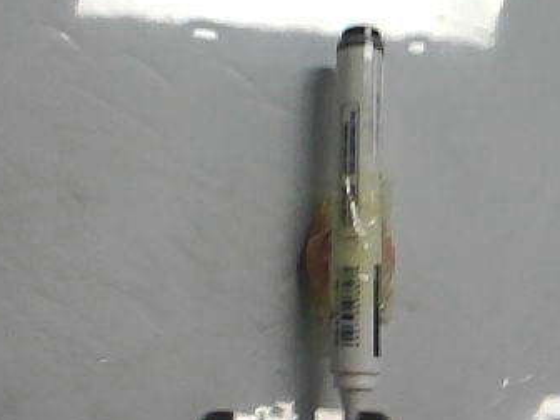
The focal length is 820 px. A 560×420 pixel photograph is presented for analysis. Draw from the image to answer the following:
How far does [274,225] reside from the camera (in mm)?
261

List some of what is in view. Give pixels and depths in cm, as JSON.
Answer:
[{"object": "white marker", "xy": [355, 220], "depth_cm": 25.1}]

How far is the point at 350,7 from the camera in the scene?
28.3 centimetres

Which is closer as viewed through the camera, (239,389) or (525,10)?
(239,389)

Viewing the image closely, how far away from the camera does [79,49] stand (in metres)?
0.250

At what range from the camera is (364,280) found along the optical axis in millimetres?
250

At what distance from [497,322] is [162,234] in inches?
4.72

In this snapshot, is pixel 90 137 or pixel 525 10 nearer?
pixel 90 137

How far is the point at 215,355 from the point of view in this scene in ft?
0.818

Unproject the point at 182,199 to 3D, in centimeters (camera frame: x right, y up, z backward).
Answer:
(-3.0, 0.3, -25.3)

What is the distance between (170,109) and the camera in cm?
25.6

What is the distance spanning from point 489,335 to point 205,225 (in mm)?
106

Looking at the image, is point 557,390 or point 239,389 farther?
point 557,390

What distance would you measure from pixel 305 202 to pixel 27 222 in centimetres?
8.6

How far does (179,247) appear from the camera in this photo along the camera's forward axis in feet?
0.822

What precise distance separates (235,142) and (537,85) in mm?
119

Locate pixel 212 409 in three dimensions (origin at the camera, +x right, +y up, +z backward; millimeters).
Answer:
(-20, -60, -247)

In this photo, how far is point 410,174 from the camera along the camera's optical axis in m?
0.280
